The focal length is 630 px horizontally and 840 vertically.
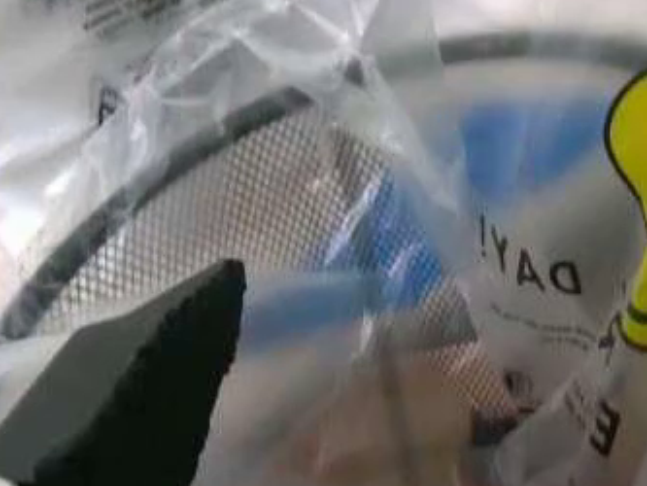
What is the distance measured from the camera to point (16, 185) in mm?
344

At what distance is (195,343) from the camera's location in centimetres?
11.0

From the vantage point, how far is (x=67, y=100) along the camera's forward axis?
34.5 centimetres

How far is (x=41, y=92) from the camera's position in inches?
13.41

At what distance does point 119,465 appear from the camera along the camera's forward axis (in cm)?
8.9

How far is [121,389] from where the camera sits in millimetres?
90

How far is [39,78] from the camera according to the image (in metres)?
0.339

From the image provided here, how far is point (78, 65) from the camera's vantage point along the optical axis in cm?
34.4

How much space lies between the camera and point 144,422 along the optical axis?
0.311 ft
